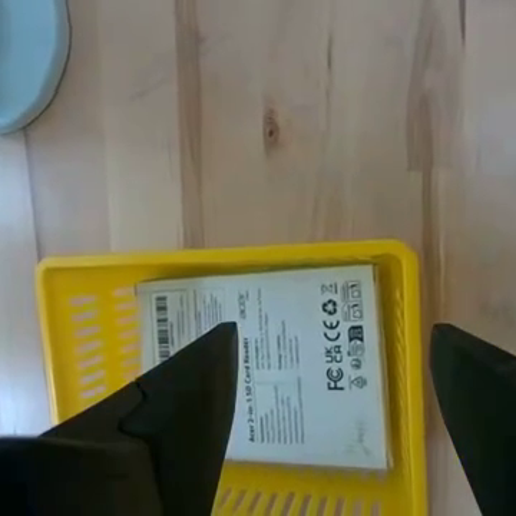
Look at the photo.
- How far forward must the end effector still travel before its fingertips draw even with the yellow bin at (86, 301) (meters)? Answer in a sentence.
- For the fingertips to be even with the yellow bin, the arm must advance 0.089 m.
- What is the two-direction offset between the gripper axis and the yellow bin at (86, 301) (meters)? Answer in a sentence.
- To center the yellow bin at (86, 301) on the tool axis, the gripper moves 0.102 m to the left and 0.030 m down.
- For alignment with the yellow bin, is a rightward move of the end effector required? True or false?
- false
